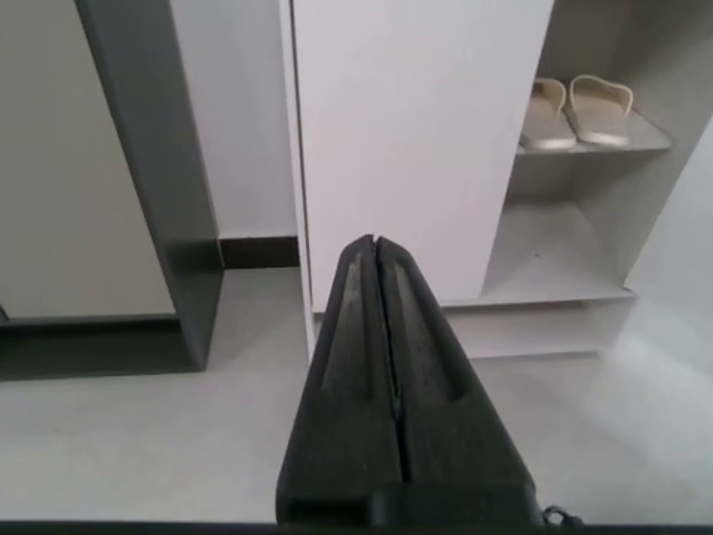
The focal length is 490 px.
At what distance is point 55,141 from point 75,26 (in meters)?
0.119

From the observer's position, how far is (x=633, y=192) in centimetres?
66.2

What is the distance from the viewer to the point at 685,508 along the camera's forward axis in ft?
1.954

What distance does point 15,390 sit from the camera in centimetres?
68.3

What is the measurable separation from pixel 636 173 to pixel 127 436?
2.531 feet

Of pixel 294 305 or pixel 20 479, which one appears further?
pixel 294 305

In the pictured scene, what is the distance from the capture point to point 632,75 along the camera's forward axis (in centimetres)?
66.6

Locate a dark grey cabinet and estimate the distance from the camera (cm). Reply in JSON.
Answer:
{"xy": [25, 164], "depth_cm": 48.6}

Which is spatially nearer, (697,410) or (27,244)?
(27,244)

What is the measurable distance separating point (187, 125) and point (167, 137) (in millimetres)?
103

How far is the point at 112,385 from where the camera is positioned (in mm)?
697

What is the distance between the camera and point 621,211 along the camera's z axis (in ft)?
2.261

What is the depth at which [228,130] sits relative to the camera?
2.433 ft

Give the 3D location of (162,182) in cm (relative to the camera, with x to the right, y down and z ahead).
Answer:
(-23.5, -10.3, 57.6)

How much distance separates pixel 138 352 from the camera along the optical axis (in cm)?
70.4

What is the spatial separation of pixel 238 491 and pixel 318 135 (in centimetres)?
43.5

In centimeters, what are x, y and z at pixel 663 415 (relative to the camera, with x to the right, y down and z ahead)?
(43.0, 20.8, 68.6)

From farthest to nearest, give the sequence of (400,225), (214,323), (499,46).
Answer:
(214,323) > (400,225) > (499,46)
